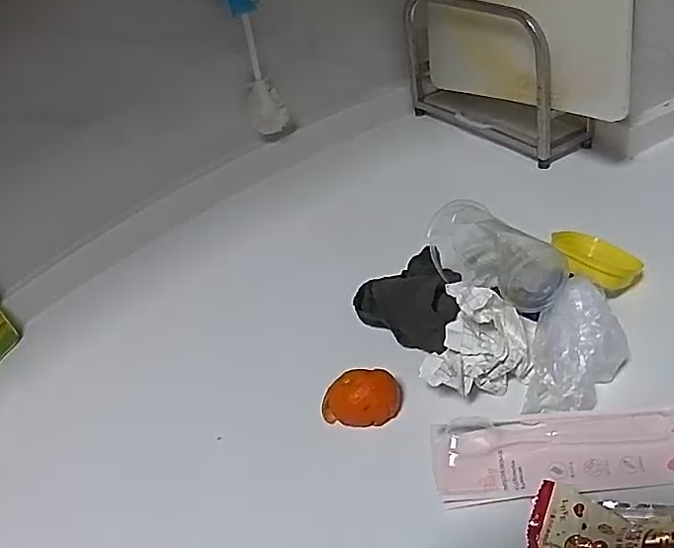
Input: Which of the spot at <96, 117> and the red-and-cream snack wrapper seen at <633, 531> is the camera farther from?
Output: spot at <96, 117>
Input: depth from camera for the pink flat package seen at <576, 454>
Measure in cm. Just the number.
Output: 33.9
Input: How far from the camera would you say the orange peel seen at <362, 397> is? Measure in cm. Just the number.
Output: 38.1
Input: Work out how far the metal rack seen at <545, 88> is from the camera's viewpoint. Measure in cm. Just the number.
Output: 55.0
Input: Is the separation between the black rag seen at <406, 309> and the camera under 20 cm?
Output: No
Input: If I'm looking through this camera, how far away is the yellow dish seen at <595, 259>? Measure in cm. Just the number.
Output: 45.6
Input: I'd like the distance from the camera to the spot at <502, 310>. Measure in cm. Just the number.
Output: 37.6
